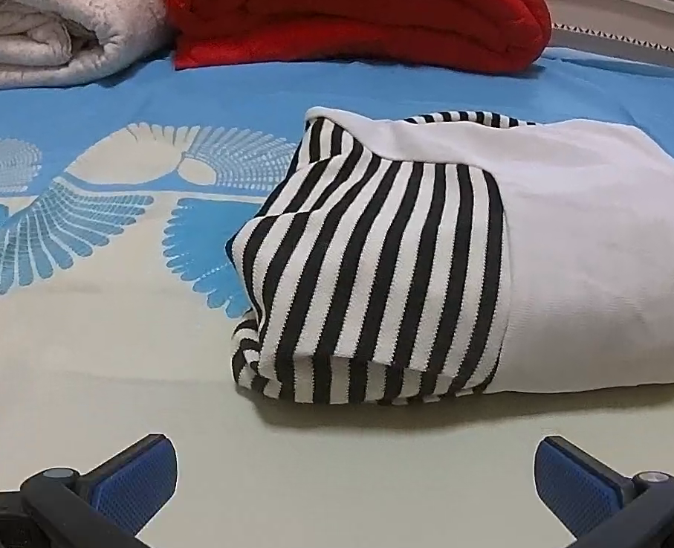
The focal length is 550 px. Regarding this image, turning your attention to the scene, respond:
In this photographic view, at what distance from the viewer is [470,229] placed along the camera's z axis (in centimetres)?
27.3

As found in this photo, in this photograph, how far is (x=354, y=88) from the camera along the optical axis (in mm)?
684

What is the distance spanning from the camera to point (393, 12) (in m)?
0.726

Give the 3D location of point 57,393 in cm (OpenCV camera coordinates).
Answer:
(-15.2, 6.3, 26.7)

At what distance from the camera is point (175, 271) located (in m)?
0.358

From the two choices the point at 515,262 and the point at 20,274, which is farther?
the point at 20,274

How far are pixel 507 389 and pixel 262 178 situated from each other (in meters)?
0.294

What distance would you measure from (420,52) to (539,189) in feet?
1.792

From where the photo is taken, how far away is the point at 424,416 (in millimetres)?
261

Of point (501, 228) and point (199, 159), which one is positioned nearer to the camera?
point (501, 228)

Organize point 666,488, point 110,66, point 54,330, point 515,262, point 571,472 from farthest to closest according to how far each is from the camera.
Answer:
point 110,66, point 54,330, point 515,262, point 571,472, point 666,488

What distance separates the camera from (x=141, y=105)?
640 mm

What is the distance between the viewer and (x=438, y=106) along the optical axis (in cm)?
63.5

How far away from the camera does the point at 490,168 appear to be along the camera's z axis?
32.3 centimetres

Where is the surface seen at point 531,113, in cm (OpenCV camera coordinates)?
(24.2, -20.5, 64.3)

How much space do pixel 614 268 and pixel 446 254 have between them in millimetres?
86

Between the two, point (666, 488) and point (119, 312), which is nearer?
point (666, 488)

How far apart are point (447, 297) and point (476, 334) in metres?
0.022

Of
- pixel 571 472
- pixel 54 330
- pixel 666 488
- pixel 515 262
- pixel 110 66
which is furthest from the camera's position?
pixel 110 66

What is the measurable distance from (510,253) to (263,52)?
623mm

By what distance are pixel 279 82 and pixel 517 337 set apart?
0.551 metres

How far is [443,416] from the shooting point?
0.261 meters

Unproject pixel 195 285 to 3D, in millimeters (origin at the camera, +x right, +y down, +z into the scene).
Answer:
(-91, 7, 346)
